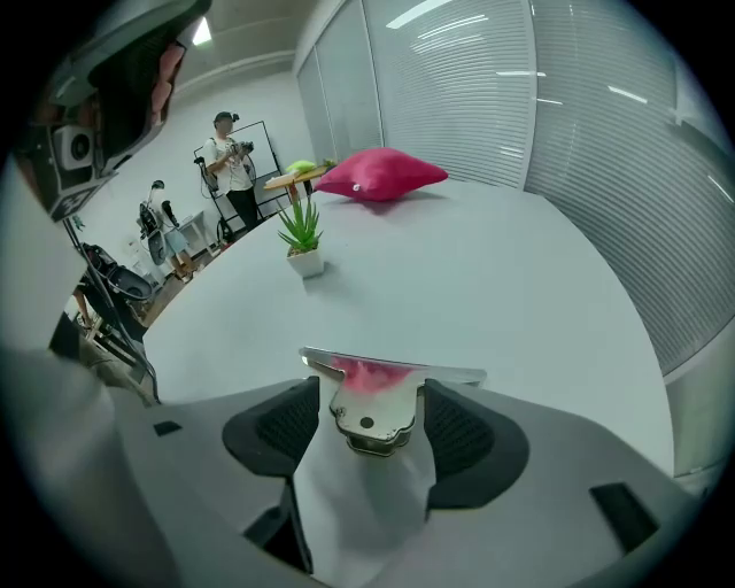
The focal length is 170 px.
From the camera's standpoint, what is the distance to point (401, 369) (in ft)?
0.407

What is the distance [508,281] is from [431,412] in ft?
0.733

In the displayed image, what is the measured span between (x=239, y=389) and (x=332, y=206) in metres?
0.558

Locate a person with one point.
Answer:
(233, 160)

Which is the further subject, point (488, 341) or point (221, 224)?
point (221, 224)

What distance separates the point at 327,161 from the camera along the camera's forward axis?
1.827 metres

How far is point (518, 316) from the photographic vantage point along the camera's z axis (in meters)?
0.168

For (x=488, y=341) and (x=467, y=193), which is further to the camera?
(x=467, y=193)

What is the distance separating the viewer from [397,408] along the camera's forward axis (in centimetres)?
10.1

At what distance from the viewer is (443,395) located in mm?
67

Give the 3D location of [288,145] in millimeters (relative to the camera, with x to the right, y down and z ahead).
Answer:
(-1439, -2708, 2346)

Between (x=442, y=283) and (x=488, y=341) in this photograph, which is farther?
(x=442, y=283)

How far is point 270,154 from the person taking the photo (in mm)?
2296

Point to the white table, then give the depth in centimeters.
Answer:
(518, 287), 19.6 centimeters

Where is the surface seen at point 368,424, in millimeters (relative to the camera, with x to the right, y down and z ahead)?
(-1, 80, 95)

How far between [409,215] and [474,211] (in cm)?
17.2

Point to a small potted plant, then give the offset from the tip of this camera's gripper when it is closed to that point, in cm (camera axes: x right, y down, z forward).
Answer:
(302, 236), offset (-9.0, -14.1, 12.7)

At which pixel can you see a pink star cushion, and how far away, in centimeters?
[378, 175], 35.8 centimeters

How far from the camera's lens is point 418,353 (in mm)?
164

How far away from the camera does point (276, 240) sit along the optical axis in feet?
1.372

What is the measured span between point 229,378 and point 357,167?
0.528 metres
